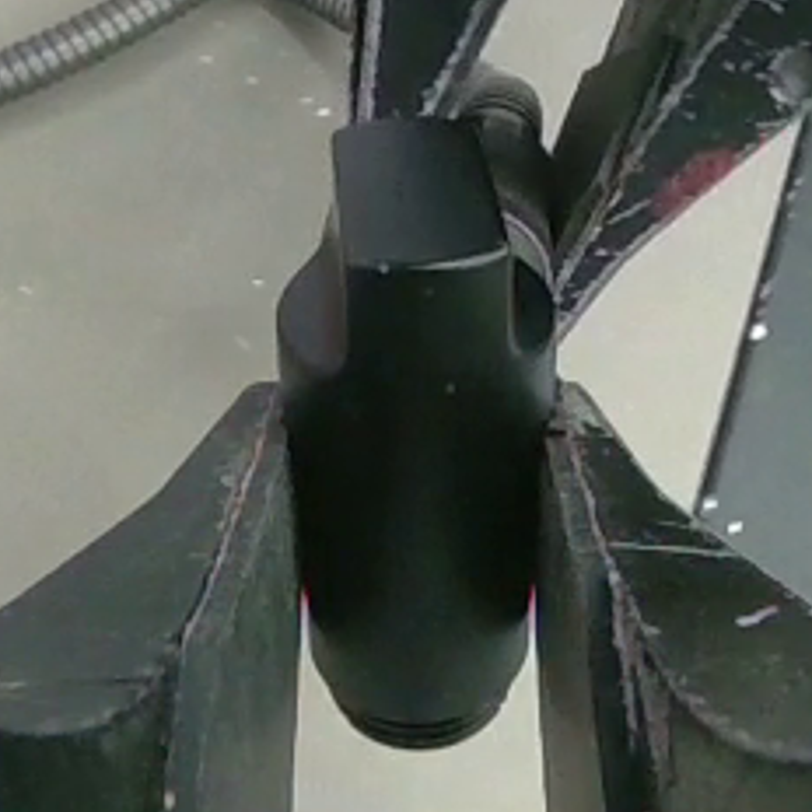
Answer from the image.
- What's the short black fitting's width?
[a] 10 mm
[b] 22 mm
- [b]
- How long is the short black fitting?
[a] 62 mm
[b] 130 mm
- [a]
